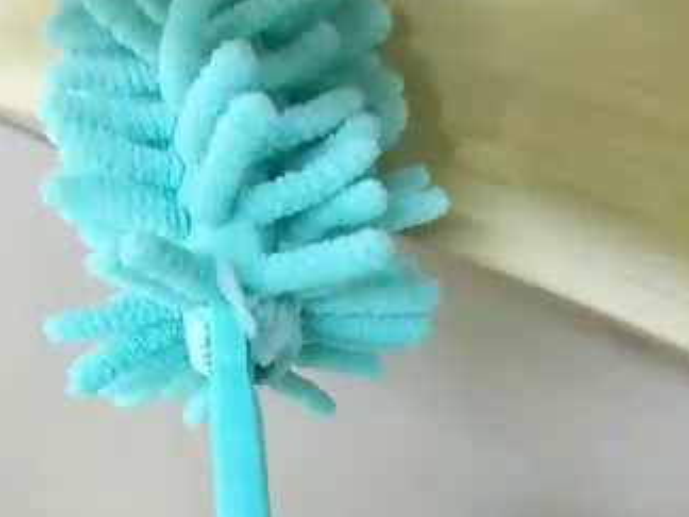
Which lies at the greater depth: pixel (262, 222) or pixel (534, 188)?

pixel (534, 188)

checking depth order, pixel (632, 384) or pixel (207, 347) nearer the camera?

pixel (207, 347)

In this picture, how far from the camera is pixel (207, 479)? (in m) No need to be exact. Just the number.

0.39

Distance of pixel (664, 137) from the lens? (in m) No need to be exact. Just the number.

0.18

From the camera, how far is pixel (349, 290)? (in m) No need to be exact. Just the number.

0.17

